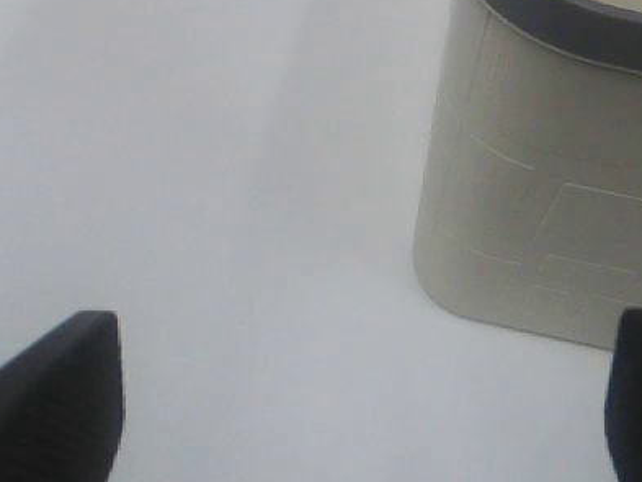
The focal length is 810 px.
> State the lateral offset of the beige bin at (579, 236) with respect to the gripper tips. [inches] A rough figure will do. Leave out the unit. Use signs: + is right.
3
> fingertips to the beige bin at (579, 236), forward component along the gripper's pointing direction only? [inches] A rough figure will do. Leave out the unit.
7
